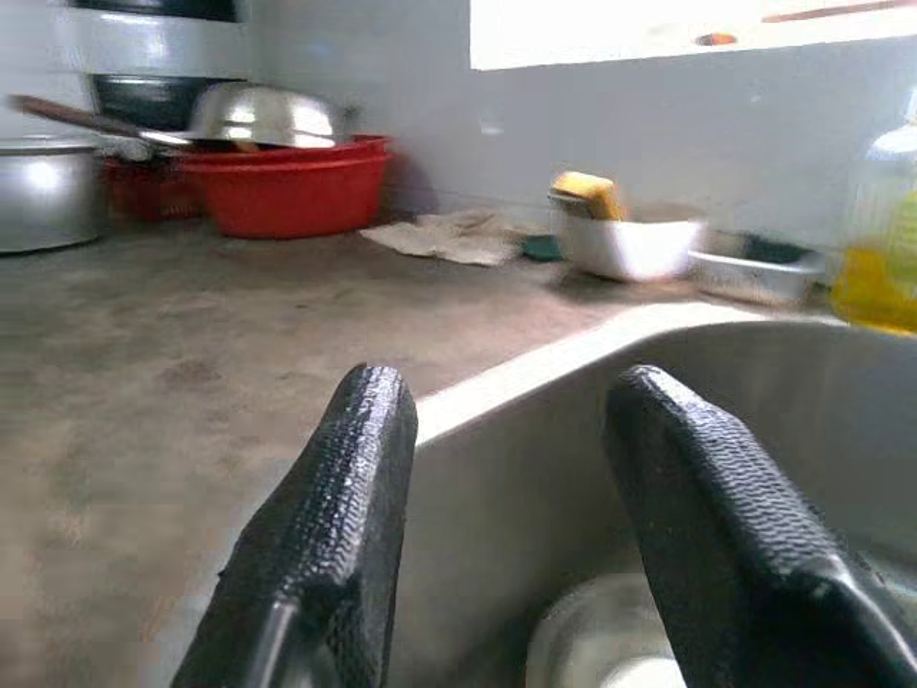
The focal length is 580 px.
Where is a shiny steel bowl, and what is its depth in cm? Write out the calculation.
Location: (237, 111)
Opposite edges: (195, 108), (342, 120)
Size in pixels = sqrt((342 - 195)^2 + (120 - 108)^2) = 147 px
Actual size ≈ 17.2 cm
Depth = focal length * actual size / size in pixels = 580 * 17.2 / 147 = 67.9 cm
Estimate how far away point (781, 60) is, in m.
0.461
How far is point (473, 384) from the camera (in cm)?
32.4
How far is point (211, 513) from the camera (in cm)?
21.8
